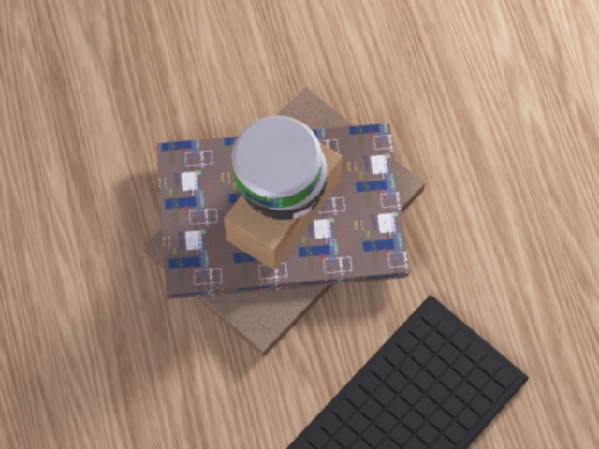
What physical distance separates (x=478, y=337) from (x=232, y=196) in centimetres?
28.9

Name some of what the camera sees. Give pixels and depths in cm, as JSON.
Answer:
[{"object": "book", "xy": [323, 251], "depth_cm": 147.5}]

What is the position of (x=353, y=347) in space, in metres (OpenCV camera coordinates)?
(0.055, 0.125, 1.474)

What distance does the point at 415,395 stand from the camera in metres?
1.44

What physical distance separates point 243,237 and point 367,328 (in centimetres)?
16.3

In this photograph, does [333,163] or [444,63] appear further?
[444,63]

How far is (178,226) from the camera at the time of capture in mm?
1485

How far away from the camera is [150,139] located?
156.1 cm

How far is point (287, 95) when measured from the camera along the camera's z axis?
158.0cm

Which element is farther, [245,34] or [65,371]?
[245,34]

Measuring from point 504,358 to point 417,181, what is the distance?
20.7 centimetres

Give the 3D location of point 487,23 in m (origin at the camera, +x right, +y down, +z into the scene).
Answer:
(0.208, -0.223, 1.612)

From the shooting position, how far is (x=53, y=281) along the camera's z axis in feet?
4.93

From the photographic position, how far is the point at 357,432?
1.43 meters

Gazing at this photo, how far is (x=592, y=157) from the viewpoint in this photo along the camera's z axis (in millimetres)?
1551

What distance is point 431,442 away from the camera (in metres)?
1.42

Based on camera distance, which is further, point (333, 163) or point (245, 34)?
point (245, 34)

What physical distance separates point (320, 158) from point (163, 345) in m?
0.27
